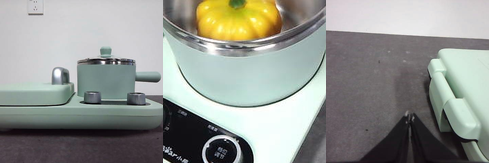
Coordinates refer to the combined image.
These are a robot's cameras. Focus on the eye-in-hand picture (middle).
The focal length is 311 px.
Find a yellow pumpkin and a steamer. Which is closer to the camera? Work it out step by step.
Yellow pumpkin: pixel (238, 9), depth ≈ 27.9 cm
Steamer: pixel (259, 66), depth ≈ 23.4 cm
Comparison: 23.4 < 27.9
Answer: steamer
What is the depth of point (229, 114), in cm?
29.2
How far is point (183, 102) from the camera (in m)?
0.30
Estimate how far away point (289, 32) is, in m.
0.21
